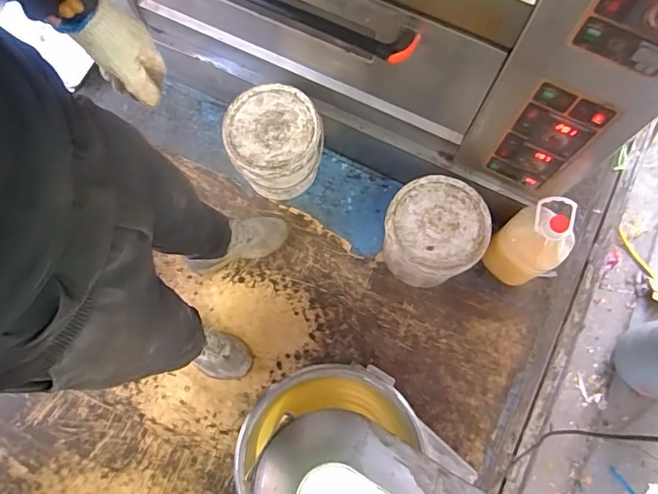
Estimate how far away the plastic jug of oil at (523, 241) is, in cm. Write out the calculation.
Endpoints: (574, 201), (497, 279)
Real span ≈ 27.2 cm
Span in the image = √((574 − 497)² + (279 − 201)²) = 110 px
Focal length ≈ 480 px
Distance = focal length × real span ÷ span in the image = 480 × 27.2 ÷ 110 = 118.7 cm
